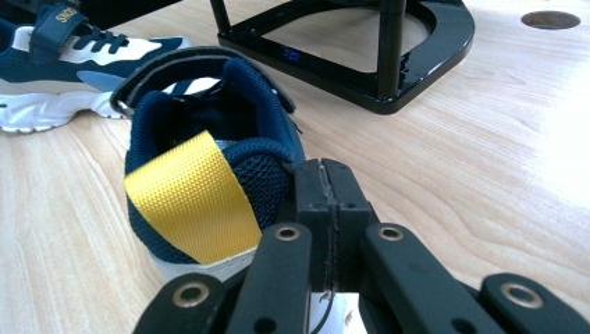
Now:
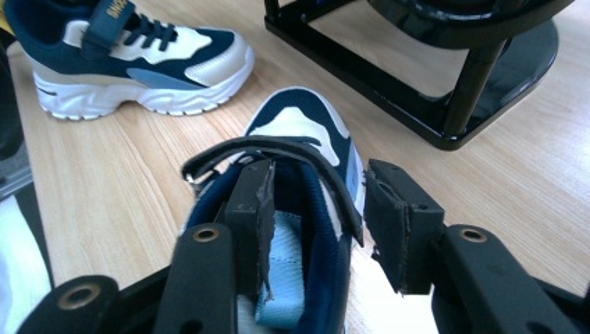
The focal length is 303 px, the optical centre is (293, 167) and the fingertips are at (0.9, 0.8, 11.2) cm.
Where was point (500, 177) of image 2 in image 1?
[436, 129]
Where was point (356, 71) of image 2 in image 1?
[300, 62]
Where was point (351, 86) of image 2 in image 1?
[296, 77]
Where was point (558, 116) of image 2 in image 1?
[483, 78]
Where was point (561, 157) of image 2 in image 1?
[489, 108]
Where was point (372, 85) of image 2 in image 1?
[313, 71]
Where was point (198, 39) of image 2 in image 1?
[148, 45]
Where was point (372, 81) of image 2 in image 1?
[313, 68]
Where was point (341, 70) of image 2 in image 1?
[286, 64]
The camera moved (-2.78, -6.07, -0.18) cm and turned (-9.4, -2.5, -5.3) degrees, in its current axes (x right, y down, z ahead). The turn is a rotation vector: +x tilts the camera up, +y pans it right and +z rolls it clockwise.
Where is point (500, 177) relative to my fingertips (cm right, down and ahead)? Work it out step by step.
Match in image 1: (436, 129)
Lens distortion: small
With the camera's turn undone = (436, 129) rotated by (9.4, 2.5, 5.3) degrees = (463, 91)
Parallax in y = 91 - 177 = -86 px
Pixels from centre = 91 - 167 = -76 px
Depth = (focal length * move down - pixels from centre * move ahead) / parallax = (303 * (-6.07) - (-76) * (-0.18)) / (-86) = (-1839.21 - 13.68) / (-86) = -1852.89 / (-86) = 21.5 cm
Right of the camera = (x - centre x) * depth / focal length = (500 - 293) * 21.5 / 303 = 14.7 cm
Down from the camera = (y - centre y) * depth / focal length = (177 - 167) * 21.5 / 303 = 0.7 cm
From the fingertips = (right, down, depth) - fingertips = (14.7, 0.7, 21.5) - (0.9, 0.8, 11.2) = (13.8, -0.1, 10.3) cm
Would the fingertips close on that exact spot? no
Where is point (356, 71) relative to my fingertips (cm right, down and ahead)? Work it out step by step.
Match in image 1: (300, 62)
Lens distortion: small
With the camera's turn undone = (300, 62) rotated by (9.4, 2.5, 5.3) degrees = (327, 4)
Parallax in y = 4 - 71 = -67 px
Pixels from centre = 4 - 167 = -163 px
Depth = (focal length * move down - pixels from centre * move ahead) / parallax = (303 * (-6.07) - (-163) * (-0.18)) / (-67) = (-1839.21 - 29.34) / (-67) = -1868.55 / (-67) = 27.9 cm
Right of the camera = (x - centre x) * depth / focal length = (356 - 293) * 27.9 / 303 = 5.8 cm
Down from the camera = (y - centre y) * depth / focal length = (71 - 167) * 27.9 / 303 = -8.8 cm
From the fingertips = (right, down, depth) - fingertips = (5.8, -8.8, 27.9) - (0.9, 0.8, 11.2) = (4.9, -9.6, 16.7) cm
Would the fingertips close on that exact spot? no
